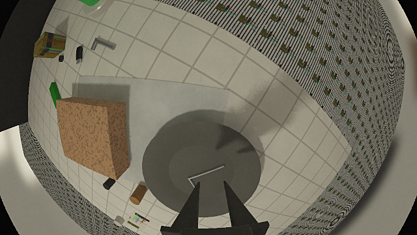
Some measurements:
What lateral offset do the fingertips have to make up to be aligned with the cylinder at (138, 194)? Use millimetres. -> 134 millimetres left.
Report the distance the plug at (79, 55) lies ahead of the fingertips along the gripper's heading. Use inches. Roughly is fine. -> Around 2 inches.
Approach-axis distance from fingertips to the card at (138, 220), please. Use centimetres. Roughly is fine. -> Around 7 centimetres.
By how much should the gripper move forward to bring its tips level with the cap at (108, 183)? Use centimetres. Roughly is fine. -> Around 5 centimetres.
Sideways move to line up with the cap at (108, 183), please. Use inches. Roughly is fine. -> 8 inches left.
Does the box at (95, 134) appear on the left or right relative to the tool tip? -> Left.
